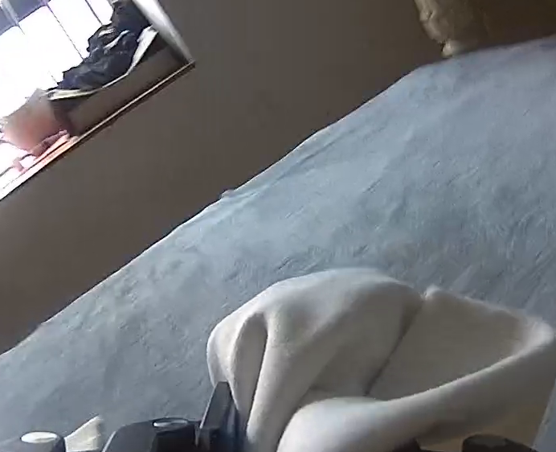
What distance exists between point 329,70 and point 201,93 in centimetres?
35.9

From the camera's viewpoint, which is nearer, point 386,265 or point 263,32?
point 386,265

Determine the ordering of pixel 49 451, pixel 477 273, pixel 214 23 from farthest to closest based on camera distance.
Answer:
pixel 214 23 → pixel 477 273 → pixel 49 451

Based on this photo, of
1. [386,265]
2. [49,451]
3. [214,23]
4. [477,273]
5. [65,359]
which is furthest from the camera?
[214,23]

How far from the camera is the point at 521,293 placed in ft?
1.244

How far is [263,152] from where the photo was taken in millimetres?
1637

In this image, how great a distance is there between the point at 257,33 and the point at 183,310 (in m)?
1.116

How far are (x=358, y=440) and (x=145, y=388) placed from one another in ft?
1.590

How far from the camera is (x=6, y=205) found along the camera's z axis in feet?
4.897

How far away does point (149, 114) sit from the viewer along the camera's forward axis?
1.549 m

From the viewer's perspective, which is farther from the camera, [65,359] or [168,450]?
[65,359]

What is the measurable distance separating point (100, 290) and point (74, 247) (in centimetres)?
78.2

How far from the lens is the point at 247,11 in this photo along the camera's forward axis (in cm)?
154.4

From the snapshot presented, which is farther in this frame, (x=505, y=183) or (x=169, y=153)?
(x=169, y=153)

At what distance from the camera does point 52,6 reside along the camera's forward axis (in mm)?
2126

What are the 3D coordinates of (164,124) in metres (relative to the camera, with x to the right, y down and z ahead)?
(-0.297, -0.270, 1.561)

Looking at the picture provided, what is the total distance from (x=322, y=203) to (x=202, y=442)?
0.578 metres

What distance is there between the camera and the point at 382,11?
1644 mm

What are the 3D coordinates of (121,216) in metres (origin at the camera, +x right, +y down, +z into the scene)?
(-0.414, -0.027, 1.573)

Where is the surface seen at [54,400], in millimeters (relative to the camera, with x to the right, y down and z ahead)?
(-245, 190, 611)

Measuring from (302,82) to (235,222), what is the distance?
3.122 ft

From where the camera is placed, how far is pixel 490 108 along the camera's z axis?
645 millimetres

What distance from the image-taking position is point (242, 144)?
161.7cm
